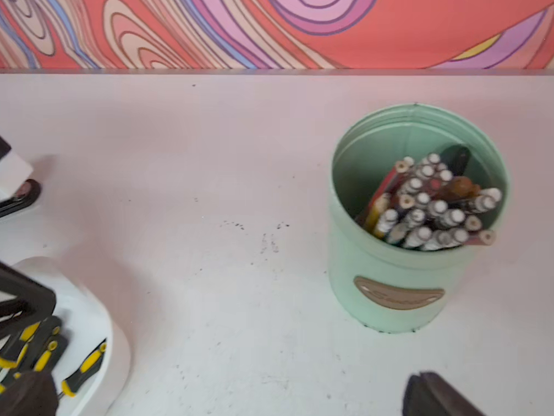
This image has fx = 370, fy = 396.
### How far ahead, along the approach direction, is the mint-green cup at (407, 265) from the gripper fingers?
About 12 cm

### Would the gripper have to move left or right to meet the mint-green cup at (407, 265)?
Right

